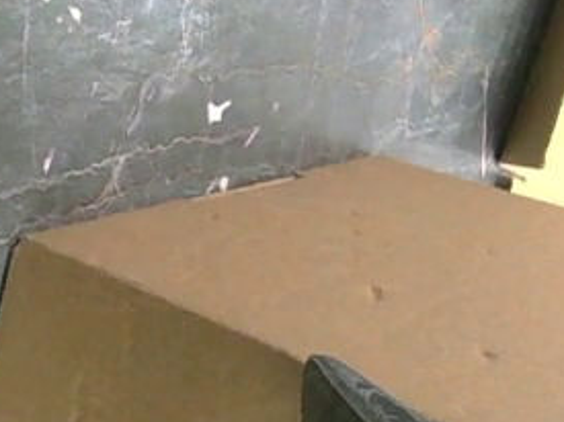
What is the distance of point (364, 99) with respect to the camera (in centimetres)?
32.0

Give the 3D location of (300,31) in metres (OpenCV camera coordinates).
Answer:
(0.004, -0.052, 0.269)

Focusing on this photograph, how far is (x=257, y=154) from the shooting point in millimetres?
269

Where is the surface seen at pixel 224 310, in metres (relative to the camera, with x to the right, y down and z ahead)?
(-0.012, 0.019, 0.173)

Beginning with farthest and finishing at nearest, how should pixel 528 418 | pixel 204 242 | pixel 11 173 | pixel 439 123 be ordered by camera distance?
1. pixel 439 123
2. pixel 204 242
3. pixel 11 173
4. pixel 528 418

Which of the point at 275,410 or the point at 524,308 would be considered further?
the point at 524,308

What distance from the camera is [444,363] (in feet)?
0.572

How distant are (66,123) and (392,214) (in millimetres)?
114

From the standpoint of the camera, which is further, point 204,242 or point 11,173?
point 204,242

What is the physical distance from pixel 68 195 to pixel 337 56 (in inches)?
4.83

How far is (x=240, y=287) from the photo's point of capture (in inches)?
7.36

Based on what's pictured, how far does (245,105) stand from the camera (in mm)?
254

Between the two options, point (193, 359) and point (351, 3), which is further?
point (351, 3)

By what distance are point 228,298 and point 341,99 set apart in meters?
0.140

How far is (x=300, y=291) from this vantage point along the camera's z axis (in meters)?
0.193

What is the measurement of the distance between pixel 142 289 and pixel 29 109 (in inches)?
1.78

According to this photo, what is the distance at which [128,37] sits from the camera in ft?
0.664

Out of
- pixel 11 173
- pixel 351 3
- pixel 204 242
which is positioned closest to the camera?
pixel 11 173

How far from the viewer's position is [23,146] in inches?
7.20

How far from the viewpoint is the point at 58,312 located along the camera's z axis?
0.183 meters

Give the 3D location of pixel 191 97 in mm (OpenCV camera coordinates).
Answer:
(-24, -29, 231)

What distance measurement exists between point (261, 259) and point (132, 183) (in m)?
0.038

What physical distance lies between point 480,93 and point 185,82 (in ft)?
0.739
